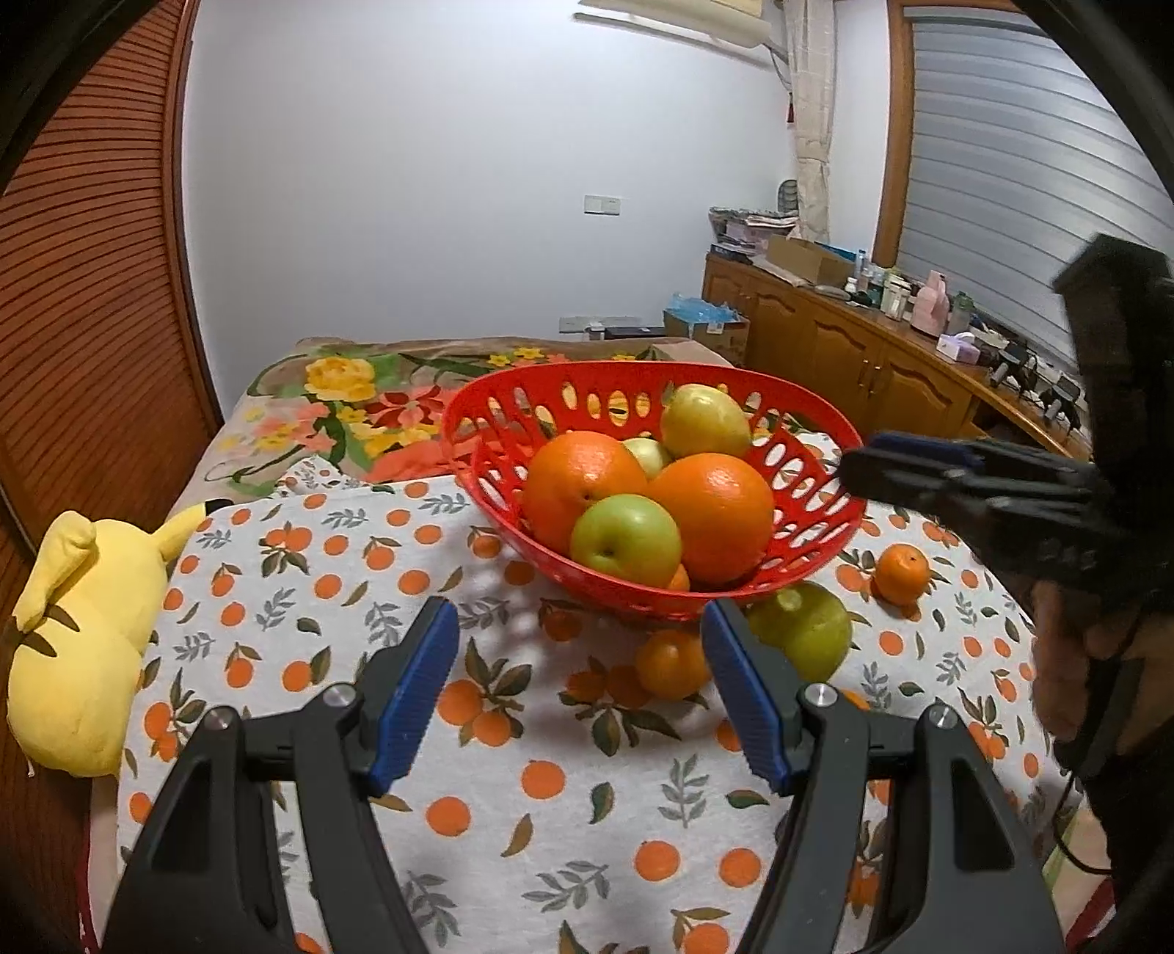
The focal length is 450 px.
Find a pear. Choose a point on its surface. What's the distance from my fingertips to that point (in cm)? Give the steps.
Where the fingertips would meet: at (583, 604), depth ≈ 13.1 cm
Pear: at (704, 422), depth ≈ 28.6 cm
Ahead = object depth - fingertip depth = 28.6 - 13.1 = 15.5 cm
Right of the fingertips ≈ 7.9 cm
Down from the fingertips ≈ -7.7 cm
Straight-line distance = √(ahead² + right² + down²) = √(15.5² + 7.9² + (-7.7)²) = 19.0 cm
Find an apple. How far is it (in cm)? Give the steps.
Pixel: (624, 539)
Edges: (577, 521), (681, 552)
Apparent size = √((681 - 577)² + (552 - 521)²) = 109 px
Actual size ≈ 5.0 cm
Depth = focal length × actual size / apparent size = 450 × 5.0 / 109 = 20.6 cm
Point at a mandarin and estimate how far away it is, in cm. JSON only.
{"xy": [672, 664], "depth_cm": 20.3}
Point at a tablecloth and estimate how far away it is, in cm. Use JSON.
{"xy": [410, 587], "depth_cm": 26.8}
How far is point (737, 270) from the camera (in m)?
1.873
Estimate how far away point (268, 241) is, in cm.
141.5
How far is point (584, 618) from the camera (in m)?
0.260
